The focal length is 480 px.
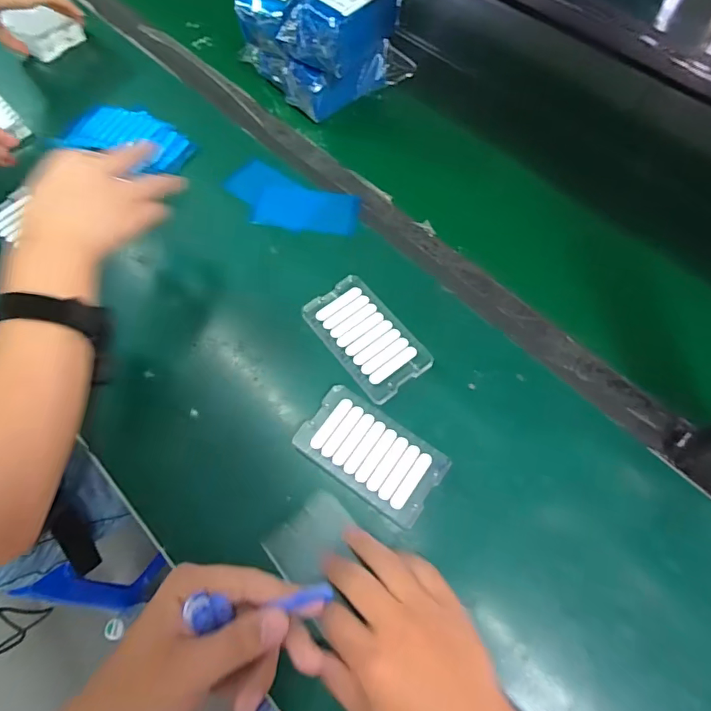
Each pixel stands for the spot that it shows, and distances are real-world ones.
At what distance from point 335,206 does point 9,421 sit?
358 mm

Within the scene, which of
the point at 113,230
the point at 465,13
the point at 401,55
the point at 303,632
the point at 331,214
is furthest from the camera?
the point at 465,13

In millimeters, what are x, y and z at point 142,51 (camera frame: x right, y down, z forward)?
(-296, -426, 656)

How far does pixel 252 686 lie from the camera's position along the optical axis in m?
0.27

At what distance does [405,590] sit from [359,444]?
0.411ft

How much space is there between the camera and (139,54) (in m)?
0.65

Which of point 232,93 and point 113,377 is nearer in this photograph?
point 113,377

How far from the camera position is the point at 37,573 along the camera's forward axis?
2.020ft

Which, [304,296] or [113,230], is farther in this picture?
[304,296]

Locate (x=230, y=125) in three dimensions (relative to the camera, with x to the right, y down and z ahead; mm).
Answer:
(-155, -290, 589)

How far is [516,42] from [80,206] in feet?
2.75

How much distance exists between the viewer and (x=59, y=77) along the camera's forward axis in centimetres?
66.4

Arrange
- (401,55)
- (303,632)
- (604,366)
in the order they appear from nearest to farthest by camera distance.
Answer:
(303,632) → (604,366) → (401,55)

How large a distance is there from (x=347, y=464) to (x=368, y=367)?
90 mm

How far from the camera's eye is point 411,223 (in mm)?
518

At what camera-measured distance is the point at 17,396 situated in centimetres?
31.9

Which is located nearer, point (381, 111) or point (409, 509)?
point (409, 509)

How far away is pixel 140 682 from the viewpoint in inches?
10.23

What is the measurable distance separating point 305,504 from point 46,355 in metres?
0.22

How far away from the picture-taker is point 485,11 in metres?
0.84

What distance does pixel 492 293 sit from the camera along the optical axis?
47.7 cm

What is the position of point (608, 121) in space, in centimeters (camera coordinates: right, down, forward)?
(44.5, -41.2, 81.2)
